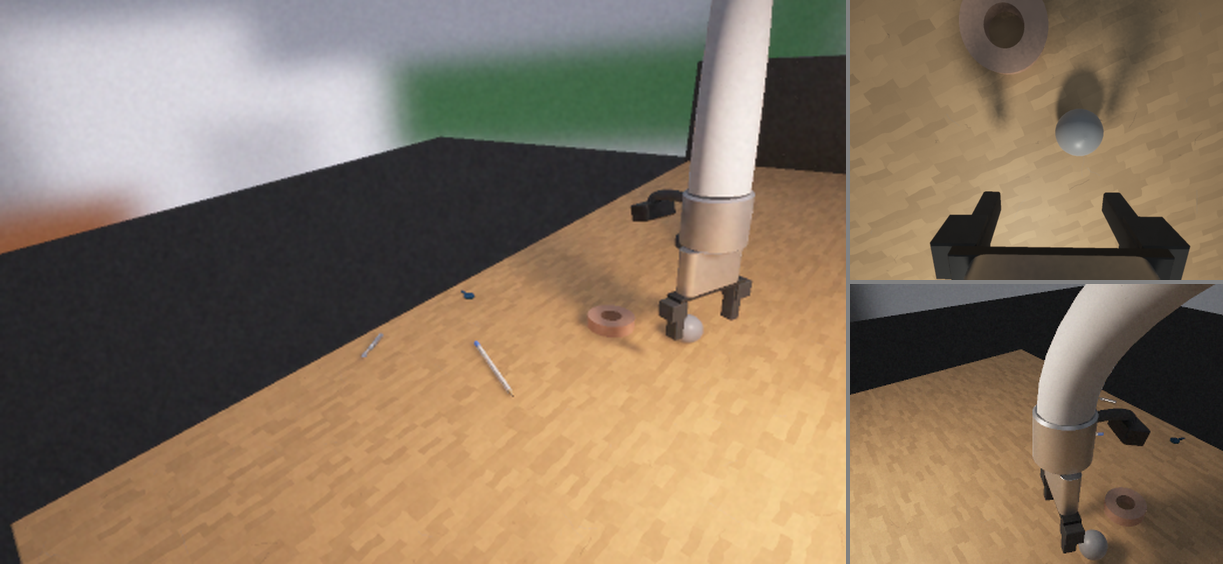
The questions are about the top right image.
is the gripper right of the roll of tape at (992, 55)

yes

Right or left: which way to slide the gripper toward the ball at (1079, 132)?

right

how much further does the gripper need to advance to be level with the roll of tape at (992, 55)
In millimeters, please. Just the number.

34

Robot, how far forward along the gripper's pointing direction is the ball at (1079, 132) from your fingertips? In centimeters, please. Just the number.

1.5

